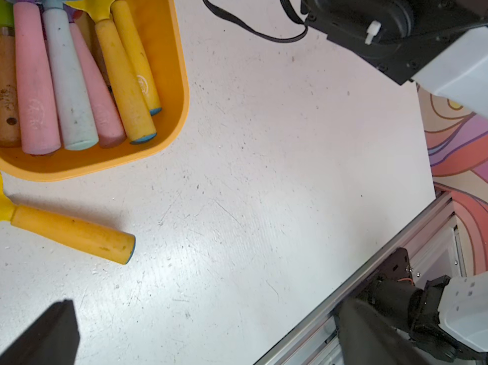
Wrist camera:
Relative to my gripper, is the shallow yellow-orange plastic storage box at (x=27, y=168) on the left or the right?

left

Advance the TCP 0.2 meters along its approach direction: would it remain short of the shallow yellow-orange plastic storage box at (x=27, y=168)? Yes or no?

no

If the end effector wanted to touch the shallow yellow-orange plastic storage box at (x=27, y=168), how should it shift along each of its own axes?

0.123 meters to the left / 0.036 meters down / 0.133 meters forward

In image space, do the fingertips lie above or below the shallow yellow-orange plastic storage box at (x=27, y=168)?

below

